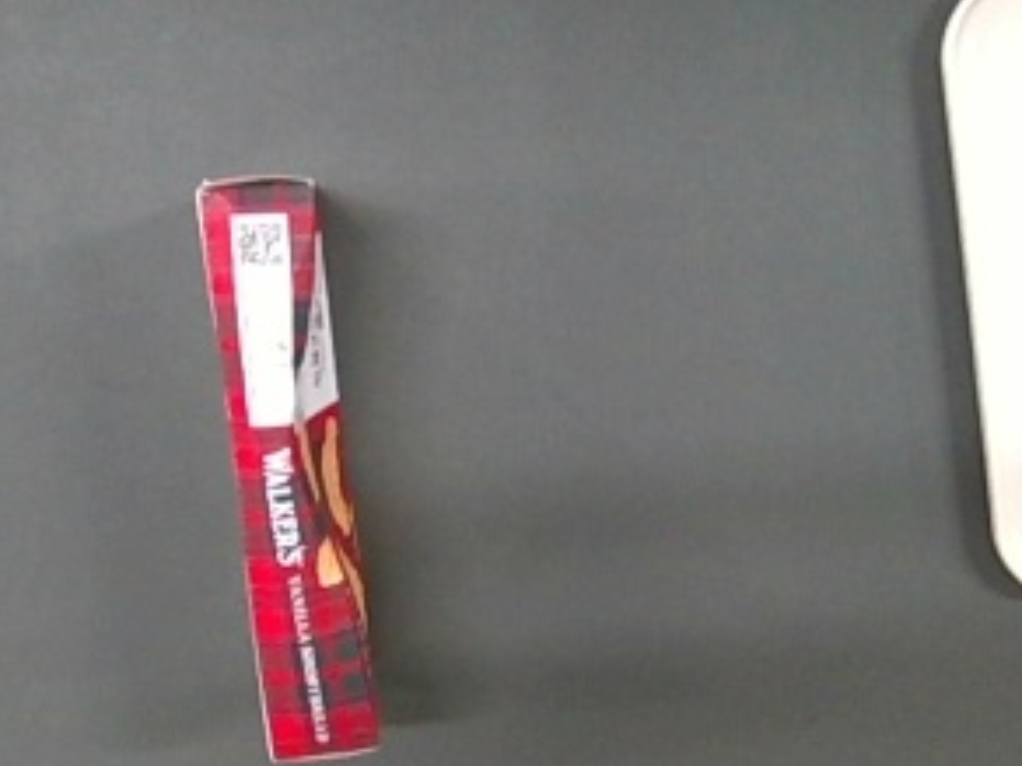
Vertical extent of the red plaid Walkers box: 10.9 cm
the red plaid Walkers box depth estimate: 46.4 cm
